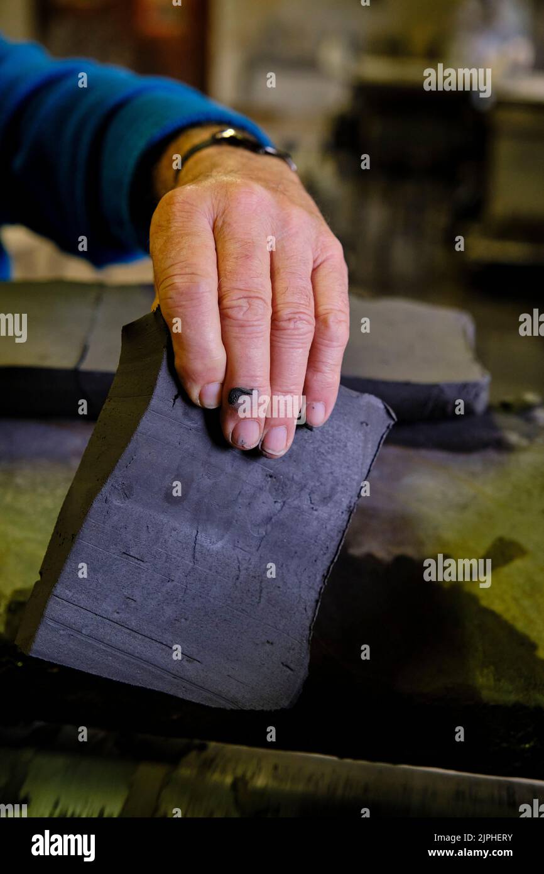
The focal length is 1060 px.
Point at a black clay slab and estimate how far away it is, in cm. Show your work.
Position in the image: (196, 542)
Opposite edges: (112, 676), (342, 389)
Apparent span = √((342 - 112)² + (676 - 389)²) = 368 px
Actual span ≈ 18.0 cm
Distance = focal length × actual span / apparent span = 1060 × 18.0 / 368 = 51.8 cm
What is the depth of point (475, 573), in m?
0.601
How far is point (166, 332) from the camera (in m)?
0.498
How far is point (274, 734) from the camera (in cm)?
56.7
